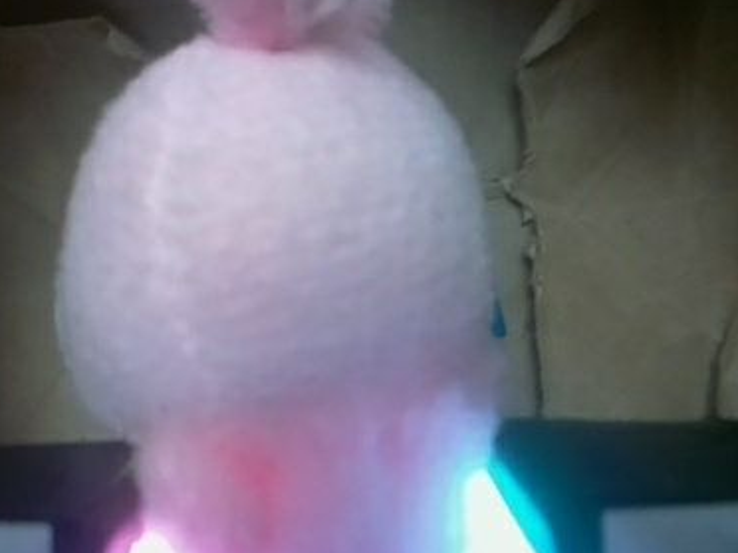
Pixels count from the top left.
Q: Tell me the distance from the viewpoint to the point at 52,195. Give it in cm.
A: 17 centimetres from the camera.
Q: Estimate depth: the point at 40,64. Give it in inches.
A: Around 7 inches.
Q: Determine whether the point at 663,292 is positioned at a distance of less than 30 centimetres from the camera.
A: yes
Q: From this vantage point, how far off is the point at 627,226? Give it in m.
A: Somewhere near 0.20 metres.
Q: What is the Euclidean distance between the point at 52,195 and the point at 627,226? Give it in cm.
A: That's roughly 17 centimetres.
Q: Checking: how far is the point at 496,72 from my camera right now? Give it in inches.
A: Roughly 8 inches.
